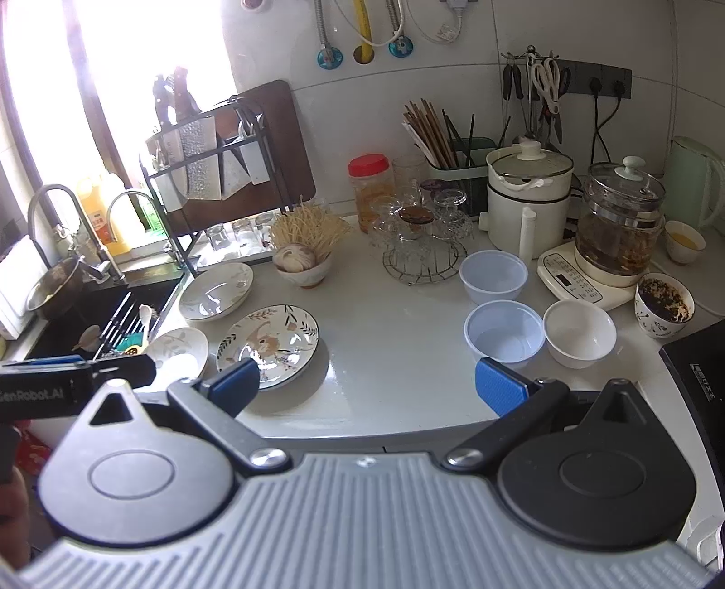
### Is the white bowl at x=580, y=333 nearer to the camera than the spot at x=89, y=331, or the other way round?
white bowl at x=580, y=333

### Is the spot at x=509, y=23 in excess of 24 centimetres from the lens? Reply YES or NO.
YES

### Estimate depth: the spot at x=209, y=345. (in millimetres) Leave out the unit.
579

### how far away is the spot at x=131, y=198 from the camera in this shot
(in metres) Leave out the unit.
0.921

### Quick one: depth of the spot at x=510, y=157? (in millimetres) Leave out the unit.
566

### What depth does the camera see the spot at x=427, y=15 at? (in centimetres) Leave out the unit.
54.7

